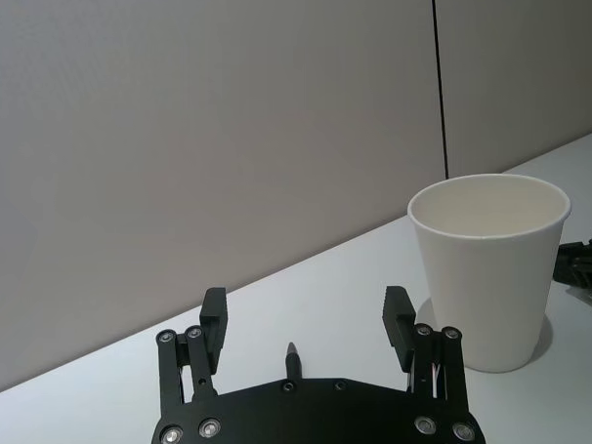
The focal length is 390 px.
How far is the surface at (511,160) from me, looking through this camera? Give it in metres. Roughly is fine.

0.55 metres

What's the z-distance of the surface at (164,141) from the camera? Give it in metres. Roughly is fine.

0.34 metres

Quick check: how far is the surface at (511,160) from the surface at (164,141)? Give it in metres. Roughly is fine.

0.47 metres

What distance separates the surface at (500,279) from the camera? Give it in metres. Roughly is fine.

0.22 metres

